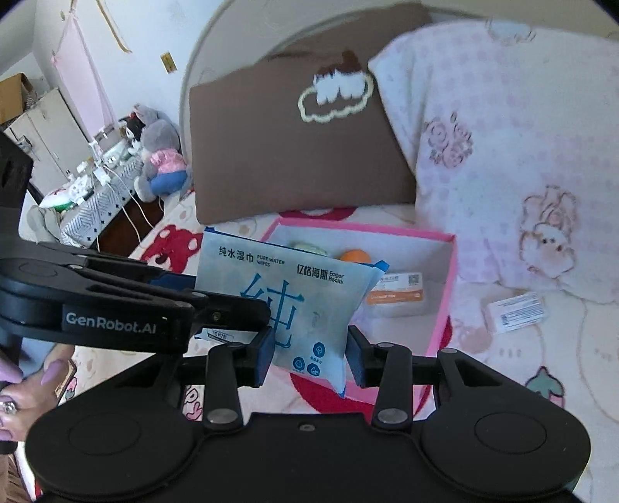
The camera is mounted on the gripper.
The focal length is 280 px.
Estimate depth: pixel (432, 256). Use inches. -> Approximately 14.2 inches.
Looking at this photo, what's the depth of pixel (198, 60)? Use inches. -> Approximately 24.3 inches.
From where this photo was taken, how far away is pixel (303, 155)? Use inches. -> The camera is 20.2 inches from pixel (303, 155).
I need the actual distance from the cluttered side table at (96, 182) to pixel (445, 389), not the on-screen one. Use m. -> 1.468 metres or so.
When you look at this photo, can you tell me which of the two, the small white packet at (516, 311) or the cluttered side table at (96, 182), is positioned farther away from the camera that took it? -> Looks like the cluttered side table.
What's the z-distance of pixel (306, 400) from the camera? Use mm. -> I'd say 367 millimetres.
